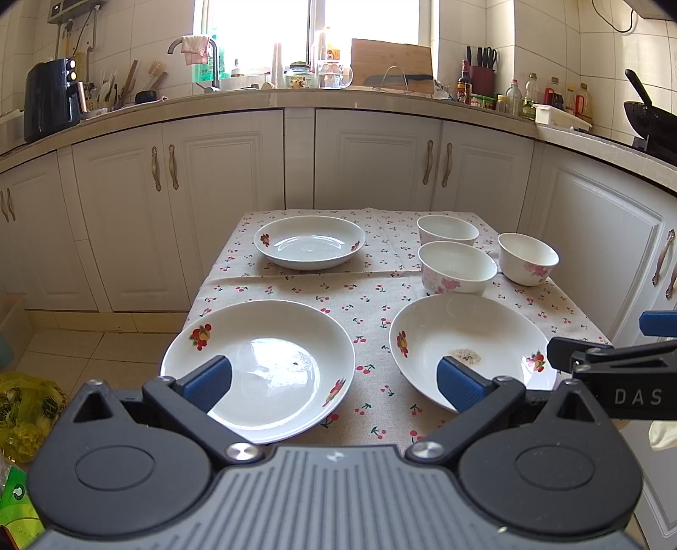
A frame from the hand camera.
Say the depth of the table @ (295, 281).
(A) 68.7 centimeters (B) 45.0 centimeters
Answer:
B
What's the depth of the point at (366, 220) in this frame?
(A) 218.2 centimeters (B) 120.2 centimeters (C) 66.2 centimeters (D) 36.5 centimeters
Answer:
C
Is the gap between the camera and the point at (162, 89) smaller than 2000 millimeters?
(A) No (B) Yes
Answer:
B
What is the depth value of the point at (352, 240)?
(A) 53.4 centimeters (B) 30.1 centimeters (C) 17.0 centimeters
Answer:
A
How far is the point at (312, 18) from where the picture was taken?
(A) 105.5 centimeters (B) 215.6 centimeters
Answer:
A
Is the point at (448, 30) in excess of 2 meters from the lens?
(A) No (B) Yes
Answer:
A
